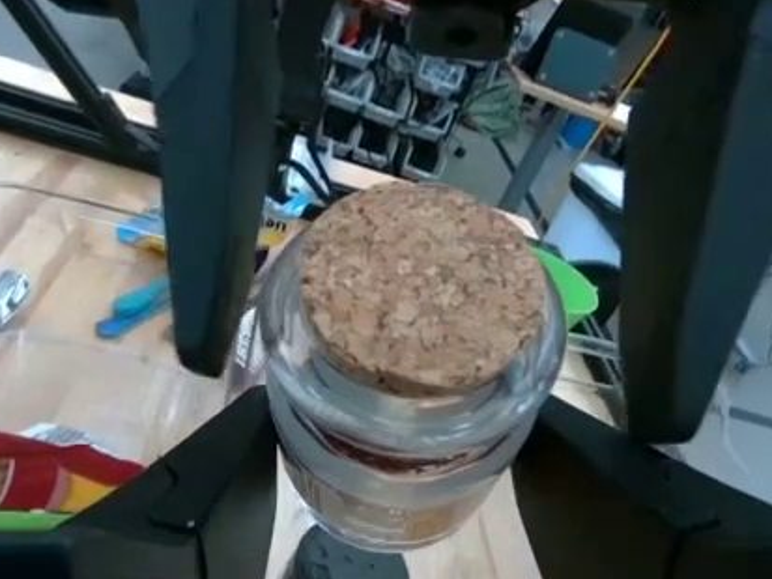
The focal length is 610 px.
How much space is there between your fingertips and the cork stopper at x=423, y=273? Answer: 4.1 cm.
